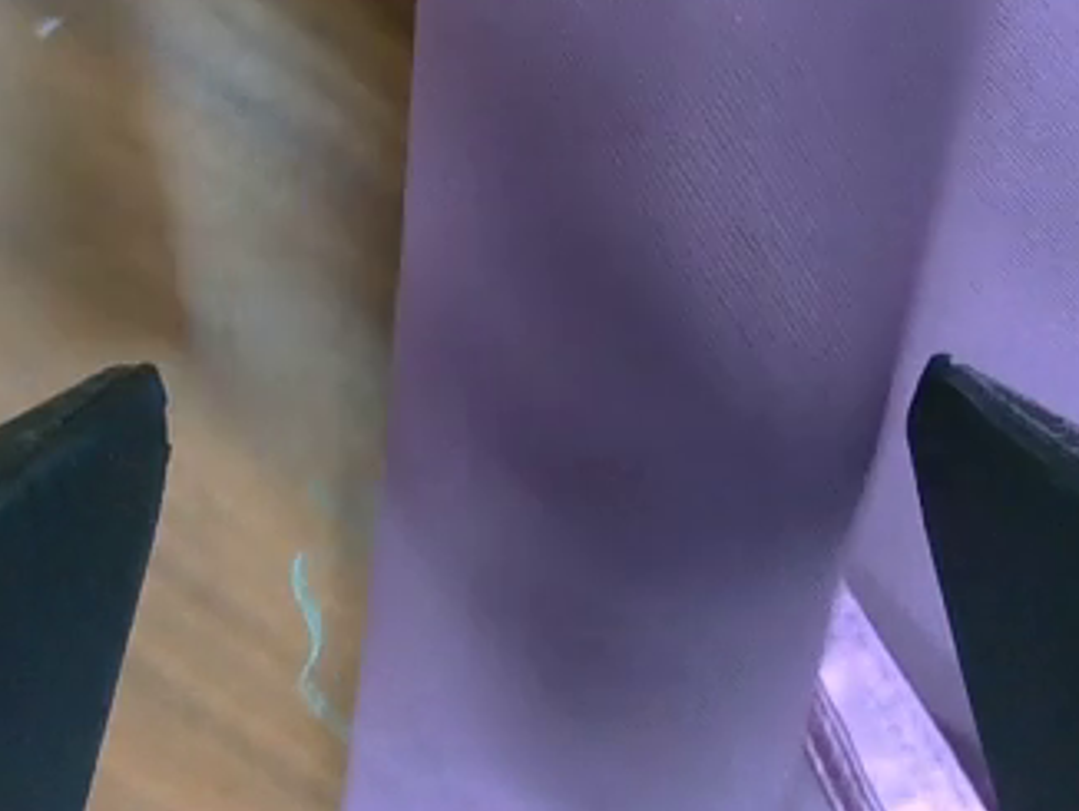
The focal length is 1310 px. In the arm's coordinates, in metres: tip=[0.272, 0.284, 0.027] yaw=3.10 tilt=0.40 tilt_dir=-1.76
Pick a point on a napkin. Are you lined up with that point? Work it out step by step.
Napkin: at (670, 253)
Where the gripper would land: (534, 392)
Gap right in the image ≈ 0.014 m
Gap up in the image ≈ 0.021 m
Image right, in the arm's axes = (cos(yaw), sin(yaw)) = (cos(3.10), sin(3.10)) = (-0.999, 0.042)
Image up, in the arm's axes = (-sin(yaw), cos(yaw)) = (-0.042, -0.999)
Move = gap right × image right + gap up × image up = 0.014 × (-0.999, 0.042) + 0.021 × (-0.042, -0.999) = (-0.015, -0.020) m
Goal = tip + move = (0.272, 0.284) + (-0.015, -0.020) = (0.257, 0.264) m
Distance to move = √((-0.015)² + (-0.020)²) = 0.025 m
Lined up (within 0.02 m)? 0.025 ≥ 0.02, so no
